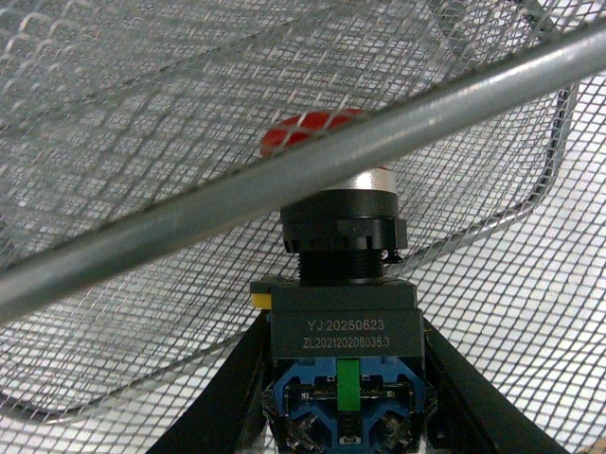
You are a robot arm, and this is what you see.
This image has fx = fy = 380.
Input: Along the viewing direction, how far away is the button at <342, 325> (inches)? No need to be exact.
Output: 3in
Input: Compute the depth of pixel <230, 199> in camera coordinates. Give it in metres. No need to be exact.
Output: 0.08m
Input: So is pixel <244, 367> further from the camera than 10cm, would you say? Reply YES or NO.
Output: NO
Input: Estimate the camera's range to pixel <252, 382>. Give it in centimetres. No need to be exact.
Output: 7cm
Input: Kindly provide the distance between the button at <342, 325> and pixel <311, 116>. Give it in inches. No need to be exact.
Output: 2in
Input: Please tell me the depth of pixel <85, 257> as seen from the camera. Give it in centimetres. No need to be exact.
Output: 8cm
